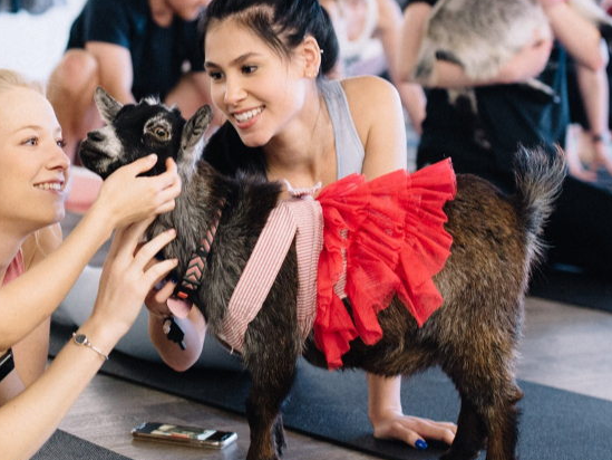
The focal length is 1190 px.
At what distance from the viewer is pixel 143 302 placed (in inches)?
81.6

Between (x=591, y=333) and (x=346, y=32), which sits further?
(x=346, y=32)

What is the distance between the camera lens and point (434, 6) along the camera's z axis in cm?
429

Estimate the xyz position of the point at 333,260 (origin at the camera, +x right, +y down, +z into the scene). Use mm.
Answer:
(49, 54, 2099)

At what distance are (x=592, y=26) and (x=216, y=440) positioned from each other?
8.27 ft

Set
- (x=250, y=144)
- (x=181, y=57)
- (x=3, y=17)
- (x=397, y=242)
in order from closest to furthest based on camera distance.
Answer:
(x=397, y=242), (x=250, y=144), (x=181, y=57), (x=3, y=17)

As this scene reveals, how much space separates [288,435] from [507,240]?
0.70m

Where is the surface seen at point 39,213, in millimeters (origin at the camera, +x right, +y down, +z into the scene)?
(-482, -29, 2131)

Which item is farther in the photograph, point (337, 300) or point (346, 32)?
point (346, 32)

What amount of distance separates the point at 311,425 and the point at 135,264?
0.76 metres

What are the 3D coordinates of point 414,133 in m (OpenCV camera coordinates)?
(0.81, -0.73, 9.01)

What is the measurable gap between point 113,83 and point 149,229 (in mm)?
3012

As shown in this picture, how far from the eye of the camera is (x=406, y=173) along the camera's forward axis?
2154mm

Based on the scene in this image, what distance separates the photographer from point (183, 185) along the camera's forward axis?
209cm

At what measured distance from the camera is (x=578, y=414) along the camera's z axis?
276cm

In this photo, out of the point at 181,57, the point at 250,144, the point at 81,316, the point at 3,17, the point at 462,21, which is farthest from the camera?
the point at 3,17

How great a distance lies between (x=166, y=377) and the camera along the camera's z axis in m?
2.98

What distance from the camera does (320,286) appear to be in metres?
2.10

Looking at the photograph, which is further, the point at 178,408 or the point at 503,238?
the point at 178,408

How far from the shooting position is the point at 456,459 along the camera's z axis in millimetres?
2326

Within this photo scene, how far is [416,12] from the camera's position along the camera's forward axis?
448cm

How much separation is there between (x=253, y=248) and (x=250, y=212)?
79mm

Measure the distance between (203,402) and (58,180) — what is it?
842mm
